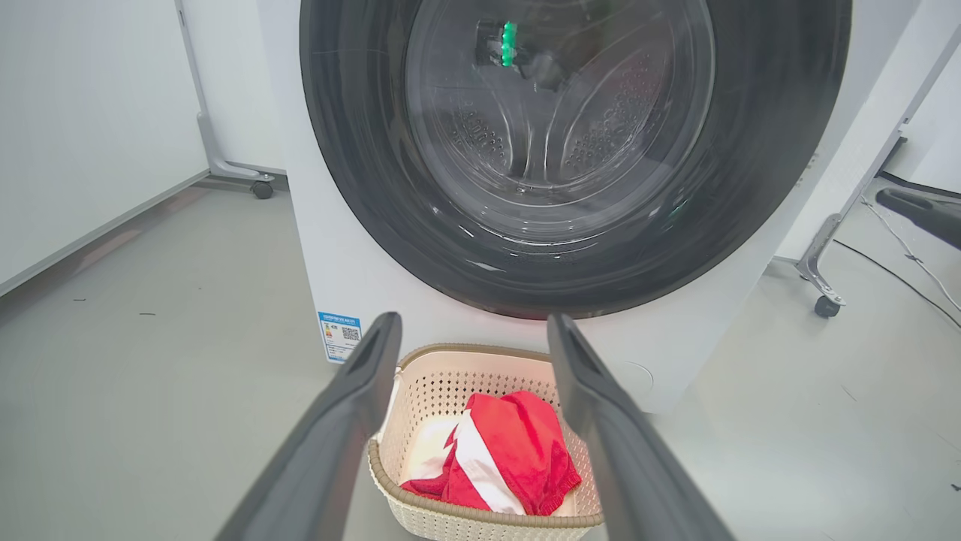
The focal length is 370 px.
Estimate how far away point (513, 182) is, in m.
0.440
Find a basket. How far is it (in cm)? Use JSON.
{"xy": [448, 370], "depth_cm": 52.2}
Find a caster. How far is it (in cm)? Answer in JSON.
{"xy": [826, 309], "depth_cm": 90.0}
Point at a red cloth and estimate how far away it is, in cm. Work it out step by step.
Position in the image: (508, 474)
Edges: (454, 429), (555, 509)
Size in the image = √((555 − 454)² + (509 − 429)²) = 129 px
Physical size ≈ 14.2 cm
Depth = focal length × physical size ÷ size in the image = 370 × 14.2 ÷ 129 = 40.7 cm
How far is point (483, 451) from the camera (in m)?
0.401
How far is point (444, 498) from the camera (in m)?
0.394
